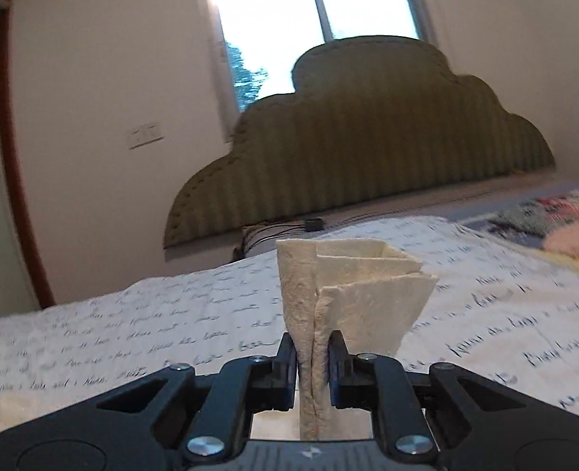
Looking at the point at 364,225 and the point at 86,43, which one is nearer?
the point at 364,225

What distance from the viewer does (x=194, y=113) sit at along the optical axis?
1.54 metres

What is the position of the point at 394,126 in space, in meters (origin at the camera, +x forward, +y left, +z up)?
(1.567, -0.487, 0.517)

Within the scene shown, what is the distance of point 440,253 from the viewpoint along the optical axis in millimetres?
582

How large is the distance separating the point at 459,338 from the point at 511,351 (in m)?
0.06

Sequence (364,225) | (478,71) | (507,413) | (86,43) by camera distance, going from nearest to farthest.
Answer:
1. (507,413)
2. (364,225)
3. (86,43)
4. (478,71)

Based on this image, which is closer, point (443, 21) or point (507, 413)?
point (507, 413)

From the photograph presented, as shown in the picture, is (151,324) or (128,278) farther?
(128,278)

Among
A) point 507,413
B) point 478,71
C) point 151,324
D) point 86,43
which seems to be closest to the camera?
point 507,413

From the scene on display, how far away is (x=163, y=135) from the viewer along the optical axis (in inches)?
60.56

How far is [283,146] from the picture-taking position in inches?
60.57

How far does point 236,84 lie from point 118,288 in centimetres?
114.4

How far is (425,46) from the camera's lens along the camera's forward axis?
5.049ft

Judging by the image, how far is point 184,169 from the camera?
156.6 cm

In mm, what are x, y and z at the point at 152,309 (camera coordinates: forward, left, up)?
(640, 265, -137)

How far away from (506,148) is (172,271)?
6.124 ft

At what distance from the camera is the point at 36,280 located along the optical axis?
1.52 meters

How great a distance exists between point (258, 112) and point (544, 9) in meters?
1.72

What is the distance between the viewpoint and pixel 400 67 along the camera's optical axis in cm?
153.2

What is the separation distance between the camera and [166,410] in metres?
0.07

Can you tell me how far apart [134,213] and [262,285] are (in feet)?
3.86

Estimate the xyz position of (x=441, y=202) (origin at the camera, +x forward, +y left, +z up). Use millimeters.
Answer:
(1402, -636, 147)

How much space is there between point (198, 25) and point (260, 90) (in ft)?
1.54
